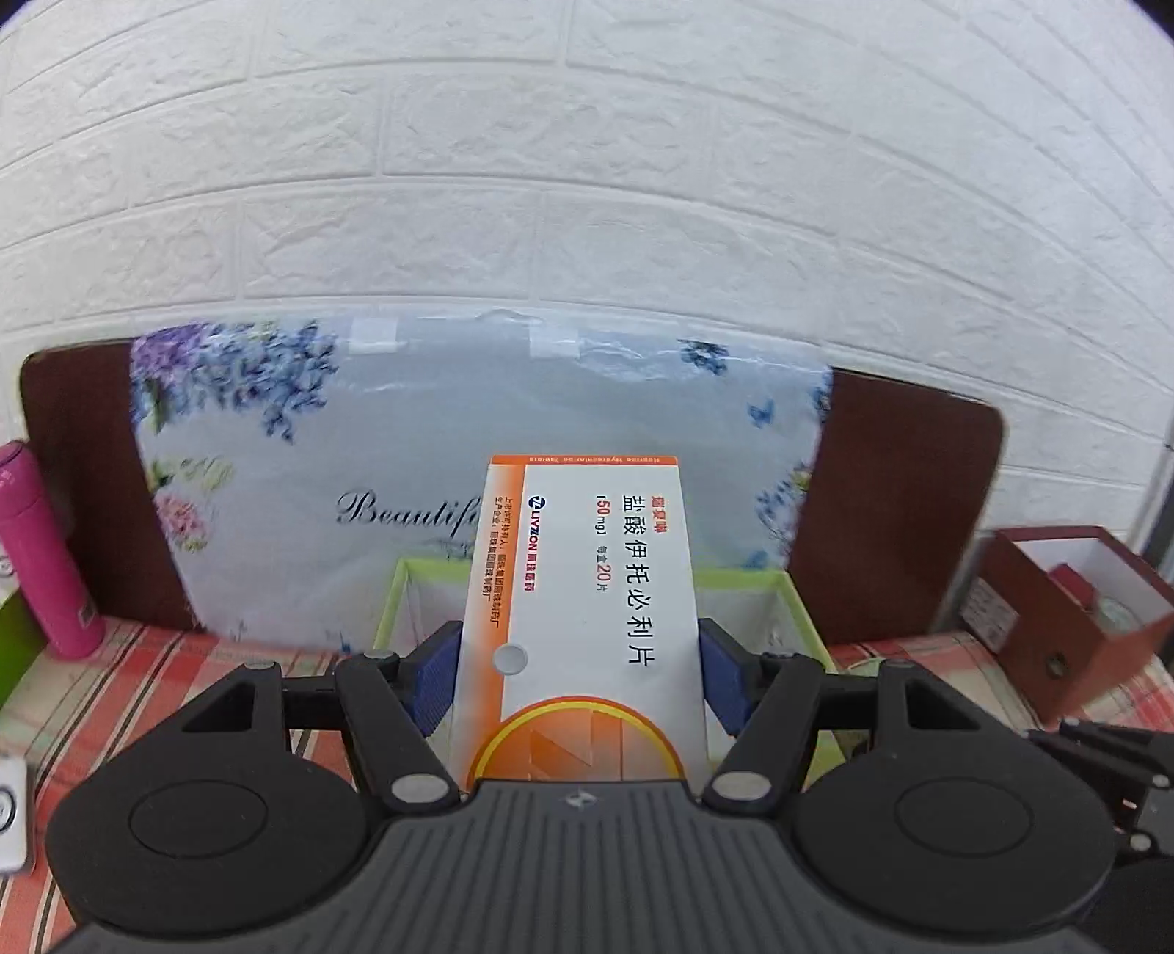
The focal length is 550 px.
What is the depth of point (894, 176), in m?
0.286
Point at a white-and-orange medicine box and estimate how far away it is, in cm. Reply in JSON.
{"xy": [580, 664], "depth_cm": 13.4}
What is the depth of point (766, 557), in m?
0.392
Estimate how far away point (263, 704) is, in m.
0.075
